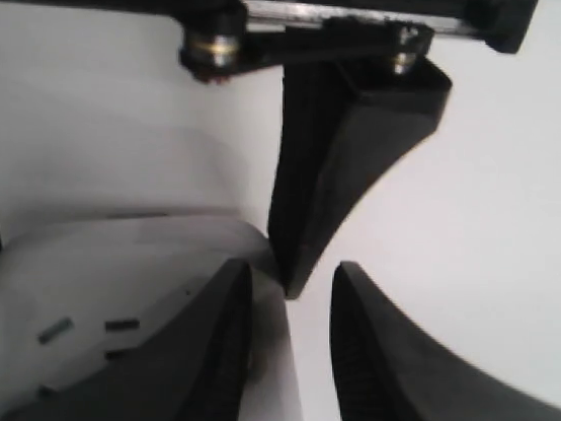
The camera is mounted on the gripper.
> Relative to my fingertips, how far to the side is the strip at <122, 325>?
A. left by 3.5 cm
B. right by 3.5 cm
A.
